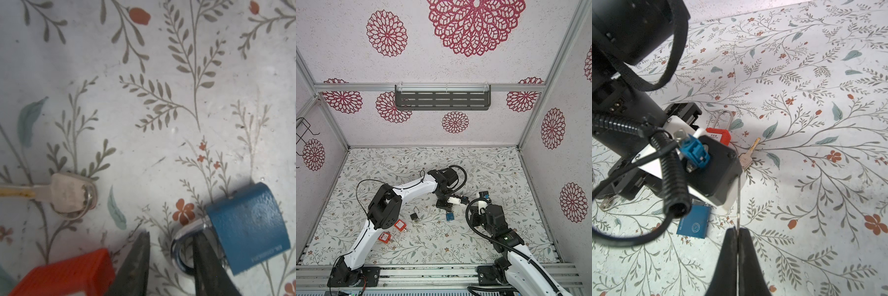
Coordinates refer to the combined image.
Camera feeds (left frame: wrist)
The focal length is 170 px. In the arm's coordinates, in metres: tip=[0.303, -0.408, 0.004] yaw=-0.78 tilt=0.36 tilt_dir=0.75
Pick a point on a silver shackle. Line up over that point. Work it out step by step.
Silver shackle: pixel (177, 250)
Spot straight below the gripper: (169, 240)
Offset right in the picture ≈ 0.005 m
Offset up in the picture ≈ -0.005 m
Picture right, in the arm's axes = (cos(yaw), sin(yaw)) = (cos(-0.78), sin(-0.78)) = (0.711, -0.703)
Picture up, in the arm's axes = (-sin(yaw), cos(yaw)) = (0.703, 0.711)
Move = offset right × picture right + offset up × picture up = 0.005 × (0.711, -0.703) + (-0.005) × (0.703, 0.711) = (0.000, -0.007) m
Goal = tip + move = (0.303, -0.408) + (0.000, -0.007) = (0.303, -0.415) m
Length of the move = √(0.000² + (-0.007)²) = 0.007 m
Lined up before moving (within 0.02 m)? 0.007 < 0.02, so yes
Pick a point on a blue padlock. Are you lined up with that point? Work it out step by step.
Blue padlock: pixel (248, 230)
Spot straight below the gripper: (169, 240)
Offset right in the picture ≈ 0.040 m
Offset up in the picture ≈ 0.010 m
Picture right, in the arm's axes = (cos(yaw), sin(yaw)) = (cos(-0.78), sin(-0.78)) = (0.711, -0.703)
Picture up, in the arm's axes = (-sin(yaw), cos(yaw)) = (0.703, 0.711)
Move = offset right × picture right + offset up × picture up = 0.040 × (0.711, -0.703) + 0.010 × (0.703, 0.711) = (0.035, -0.021) m
Goal = tip + move = (0.303, -0.408) + (0.035, -0.021) = (0.338, -0.429) m
Length of the move = √(0.035² + (-0.021)²) = 0.041 m
Lined up (within 0.02 m)? 0.041 ≥ 0.02, so no
